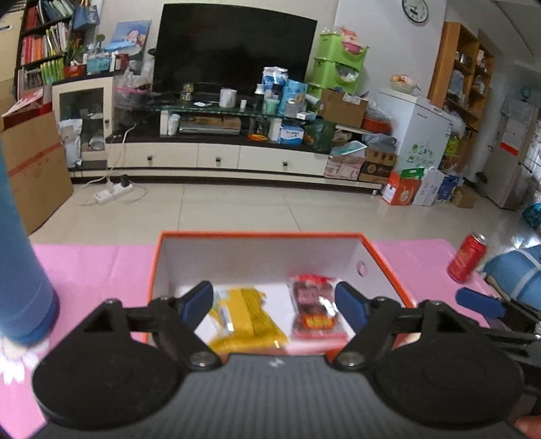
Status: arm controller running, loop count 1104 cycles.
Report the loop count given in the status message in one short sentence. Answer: The loop count is 1104 cycles.
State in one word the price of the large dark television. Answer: Unknown
Let me check the distance from the orange box seen at (260, 235) to the red drink can seen at (468, 256). Measure in feet. Answer: Around 1.6 feet
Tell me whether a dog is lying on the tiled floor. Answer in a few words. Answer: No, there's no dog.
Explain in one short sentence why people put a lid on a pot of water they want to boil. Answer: A lid traps heat so the water boils faster.
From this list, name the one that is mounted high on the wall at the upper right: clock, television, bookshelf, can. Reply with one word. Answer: Clock
